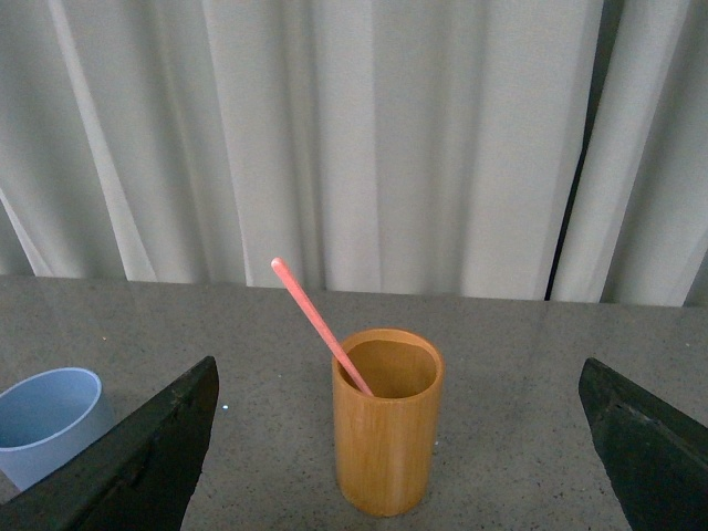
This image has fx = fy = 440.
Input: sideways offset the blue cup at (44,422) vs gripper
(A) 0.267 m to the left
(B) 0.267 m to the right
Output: A
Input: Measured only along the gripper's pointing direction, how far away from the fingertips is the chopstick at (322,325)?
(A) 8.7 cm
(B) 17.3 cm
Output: B
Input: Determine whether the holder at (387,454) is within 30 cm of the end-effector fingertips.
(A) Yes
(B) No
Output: A
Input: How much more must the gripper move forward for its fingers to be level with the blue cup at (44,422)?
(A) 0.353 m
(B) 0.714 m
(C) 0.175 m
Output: C
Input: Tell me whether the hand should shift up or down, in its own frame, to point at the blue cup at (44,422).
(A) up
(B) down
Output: B
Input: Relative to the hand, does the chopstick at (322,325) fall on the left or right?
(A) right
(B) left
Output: B
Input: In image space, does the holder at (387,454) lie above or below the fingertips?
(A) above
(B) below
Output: B
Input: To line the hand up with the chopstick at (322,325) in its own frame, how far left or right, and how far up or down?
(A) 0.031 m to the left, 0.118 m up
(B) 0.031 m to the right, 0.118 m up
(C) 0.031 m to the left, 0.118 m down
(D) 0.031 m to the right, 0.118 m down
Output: C
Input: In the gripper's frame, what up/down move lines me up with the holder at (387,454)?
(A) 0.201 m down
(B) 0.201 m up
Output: A
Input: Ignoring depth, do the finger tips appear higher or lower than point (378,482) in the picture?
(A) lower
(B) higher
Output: B
